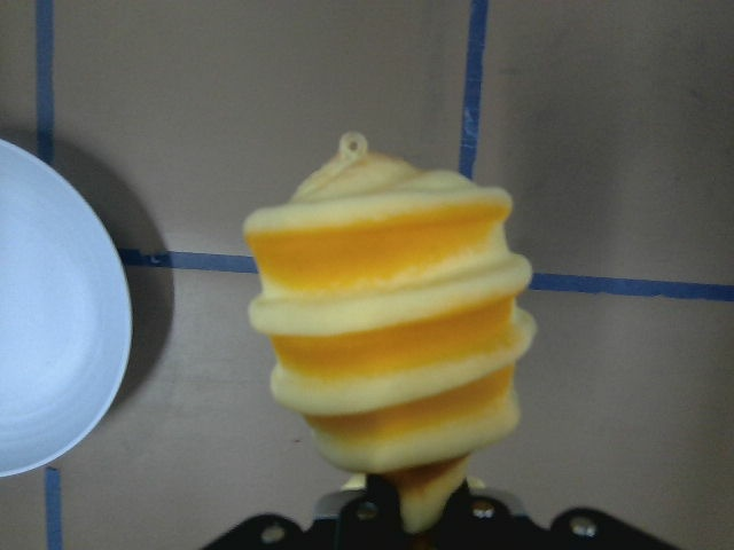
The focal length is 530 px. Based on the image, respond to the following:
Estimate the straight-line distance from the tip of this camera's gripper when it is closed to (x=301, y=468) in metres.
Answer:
0.196

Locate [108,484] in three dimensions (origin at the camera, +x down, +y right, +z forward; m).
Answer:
(0.136, -0.169, 0.336)

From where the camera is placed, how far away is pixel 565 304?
32.4cm

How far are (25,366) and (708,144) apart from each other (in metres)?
0.431

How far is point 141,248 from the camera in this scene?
1.036 ft

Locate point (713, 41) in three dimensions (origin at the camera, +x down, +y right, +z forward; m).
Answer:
(-0.133, 0.196, 0.303)

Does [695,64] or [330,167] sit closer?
[330,167]

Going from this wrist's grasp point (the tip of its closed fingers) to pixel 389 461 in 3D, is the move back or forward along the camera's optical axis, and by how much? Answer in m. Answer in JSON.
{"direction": "back", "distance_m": 0.044}

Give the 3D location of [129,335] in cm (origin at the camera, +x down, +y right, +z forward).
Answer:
(3.5, -13.5, 29.2)

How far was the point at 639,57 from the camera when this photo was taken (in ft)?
0.997

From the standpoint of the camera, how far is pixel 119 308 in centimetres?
29.9

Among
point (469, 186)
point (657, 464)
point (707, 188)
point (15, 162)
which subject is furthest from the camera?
point (657, 464)

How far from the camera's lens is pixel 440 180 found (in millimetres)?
114

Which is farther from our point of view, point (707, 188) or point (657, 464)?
point (657, 464)

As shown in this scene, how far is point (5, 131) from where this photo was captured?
0.305 meters

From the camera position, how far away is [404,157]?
310 mm

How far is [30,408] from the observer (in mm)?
321

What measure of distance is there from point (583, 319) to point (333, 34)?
22.4cm

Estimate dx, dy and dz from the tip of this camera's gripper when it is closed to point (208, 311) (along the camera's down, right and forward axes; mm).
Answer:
(-36, -111, 162)

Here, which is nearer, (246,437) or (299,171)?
(299,171)

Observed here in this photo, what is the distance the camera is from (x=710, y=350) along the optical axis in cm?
32.9

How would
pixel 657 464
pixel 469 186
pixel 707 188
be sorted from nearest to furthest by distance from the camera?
1. pixel 469 186
2. pixel 707 188
3. pixel 657 464

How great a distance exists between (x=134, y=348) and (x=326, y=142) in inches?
6.75

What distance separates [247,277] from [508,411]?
226 millimetres

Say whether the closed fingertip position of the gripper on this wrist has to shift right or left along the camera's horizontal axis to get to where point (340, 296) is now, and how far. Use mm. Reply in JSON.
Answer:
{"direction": "left", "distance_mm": 18}

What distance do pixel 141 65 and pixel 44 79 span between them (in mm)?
57
